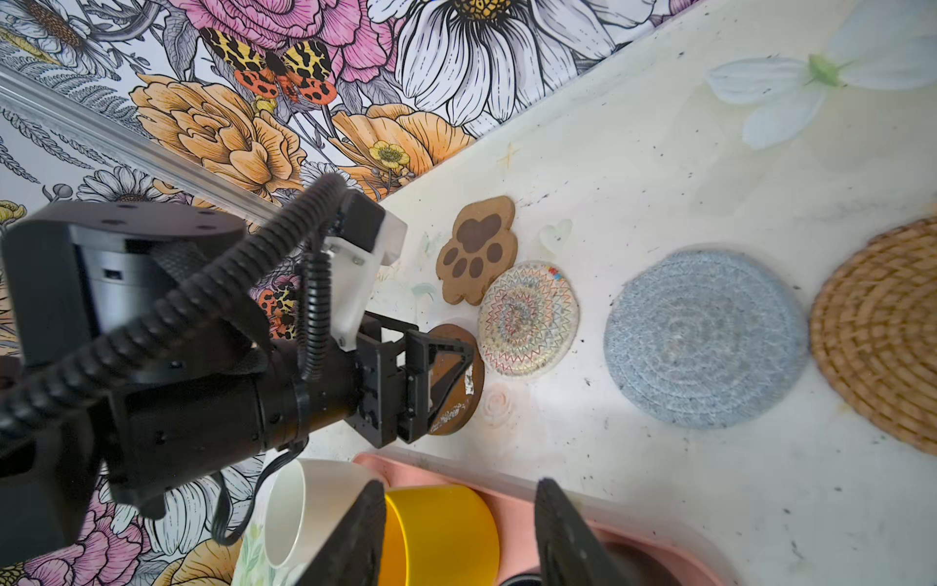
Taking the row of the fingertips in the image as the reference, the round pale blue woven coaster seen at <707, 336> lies above it.
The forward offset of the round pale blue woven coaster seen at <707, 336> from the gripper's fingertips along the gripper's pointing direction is 0.111m.
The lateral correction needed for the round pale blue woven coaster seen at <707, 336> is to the right.
